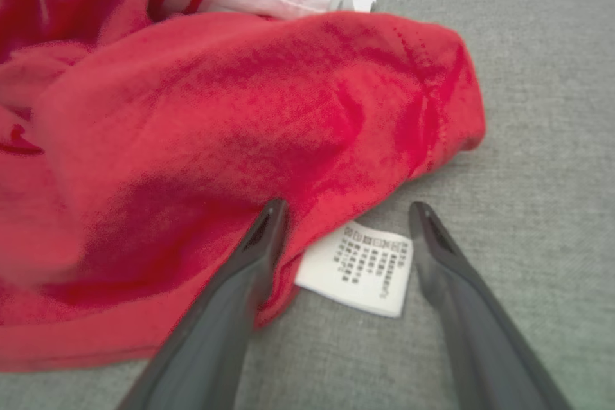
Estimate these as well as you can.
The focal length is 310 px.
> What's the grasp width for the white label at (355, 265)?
roughly 0.031 meters
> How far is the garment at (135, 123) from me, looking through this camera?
roughly 0.086 meters
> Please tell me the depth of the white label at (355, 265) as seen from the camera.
roughly 0.090 meters
